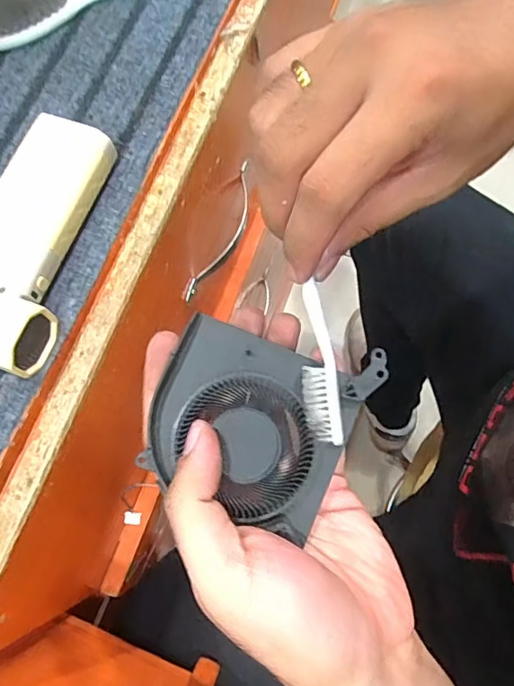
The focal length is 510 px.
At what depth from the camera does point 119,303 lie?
11.09 inches

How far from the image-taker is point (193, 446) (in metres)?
0.20

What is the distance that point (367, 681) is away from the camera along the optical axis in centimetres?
18.2

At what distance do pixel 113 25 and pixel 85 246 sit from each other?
0.16 metres

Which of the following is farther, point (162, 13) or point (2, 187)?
point (162, 13)

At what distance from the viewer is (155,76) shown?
31.9 centimetres

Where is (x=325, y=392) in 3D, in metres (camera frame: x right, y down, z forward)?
(0.029, 0.021, 0.214)

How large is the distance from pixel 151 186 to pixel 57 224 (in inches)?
2.50

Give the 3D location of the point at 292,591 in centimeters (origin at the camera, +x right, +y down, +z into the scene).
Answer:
(1.2, 8.6, 17.5)

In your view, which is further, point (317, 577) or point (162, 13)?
point (162, 13)

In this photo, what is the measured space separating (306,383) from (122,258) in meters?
0.14

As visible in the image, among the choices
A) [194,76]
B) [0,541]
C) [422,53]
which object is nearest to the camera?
[422,53]

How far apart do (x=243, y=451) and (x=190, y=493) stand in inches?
1.24

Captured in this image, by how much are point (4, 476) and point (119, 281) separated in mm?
121

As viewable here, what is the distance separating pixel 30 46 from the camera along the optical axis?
0.33m

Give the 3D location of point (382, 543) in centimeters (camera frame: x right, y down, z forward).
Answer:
(5.3, 8.5, 21.5)

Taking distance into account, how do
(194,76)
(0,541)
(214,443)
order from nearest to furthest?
(214,443), (0,541), (194,76)

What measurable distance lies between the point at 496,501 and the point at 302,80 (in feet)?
0.86

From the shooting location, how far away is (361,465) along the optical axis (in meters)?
0.99

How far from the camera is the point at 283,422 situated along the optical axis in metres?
0.21

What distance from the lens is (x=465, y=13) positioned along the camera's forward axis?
0.18 metres

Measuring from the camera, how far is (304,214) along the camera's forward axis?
0.605ft
